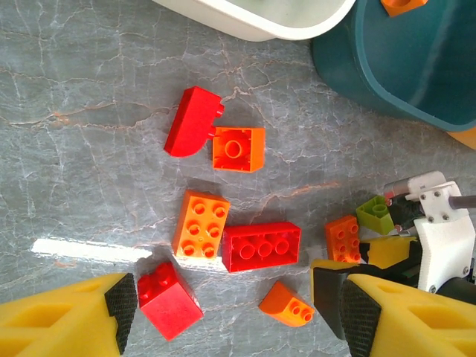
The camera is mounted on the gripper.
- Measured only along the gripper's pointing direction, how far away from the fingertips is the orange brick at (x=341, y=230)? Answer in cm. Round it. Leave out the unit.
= 16
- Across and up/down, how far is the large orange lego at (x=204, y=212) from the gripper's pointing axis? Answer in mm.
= left 25 and down 42
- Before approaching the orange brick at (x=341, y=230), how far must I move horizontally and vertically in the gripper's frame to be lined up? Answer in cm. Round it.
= right 10 and down 9
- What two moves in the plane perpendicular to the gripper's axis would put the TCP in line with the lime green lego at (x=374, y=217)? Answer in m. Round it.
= right 0.13 and down 0.08
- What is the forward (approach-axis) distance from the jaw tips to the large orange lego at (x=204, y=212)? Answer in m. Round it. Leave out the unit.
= 0.11
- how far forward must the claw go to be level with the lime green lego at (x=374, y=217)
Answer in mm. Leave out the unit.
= 163
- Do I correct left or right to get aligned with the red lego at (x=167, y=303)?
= left
